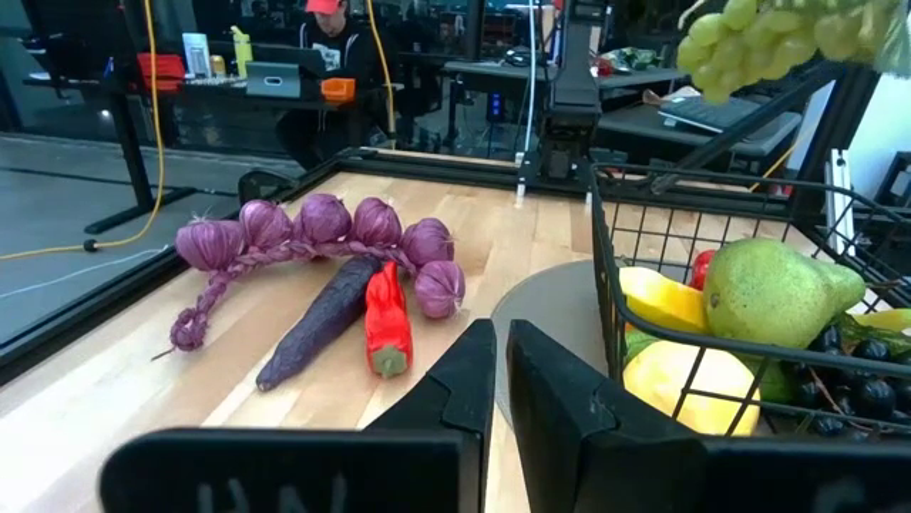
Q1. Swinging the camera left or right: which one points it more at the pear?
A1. right

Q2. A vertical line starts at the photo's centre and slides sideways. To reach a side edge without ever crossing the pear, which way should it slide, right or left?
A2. left

